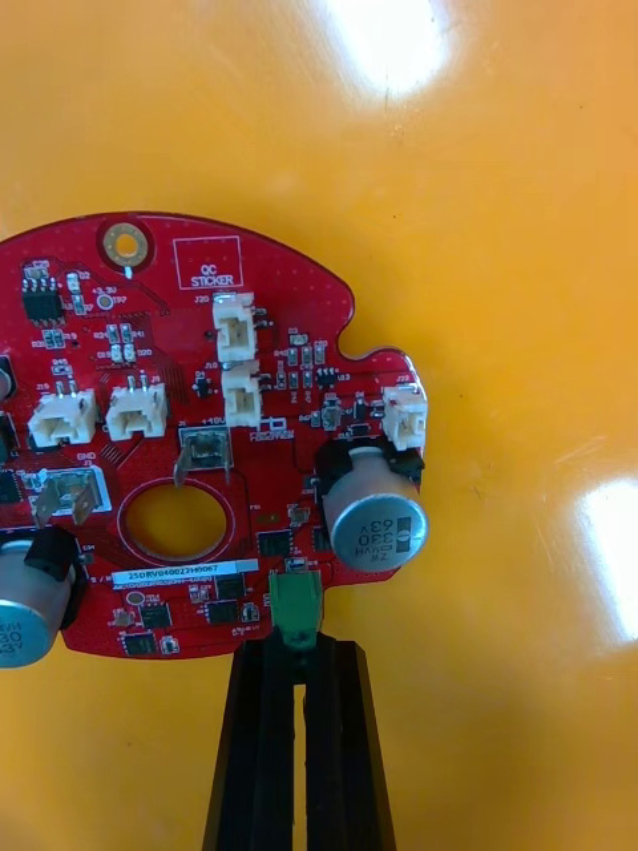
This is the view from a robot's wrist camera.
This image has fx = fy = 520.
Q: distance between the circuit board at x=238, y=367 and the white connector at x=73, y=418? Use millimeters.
Close to 26 millimeters.
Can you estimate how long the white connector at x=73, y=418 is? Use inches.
0.4 inches end to end.
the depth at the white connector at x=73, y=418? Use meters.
It's roughly 0.080 meters from the lens.
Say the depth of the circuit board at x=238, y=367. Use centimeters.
Approximately 8.0 centimeters.
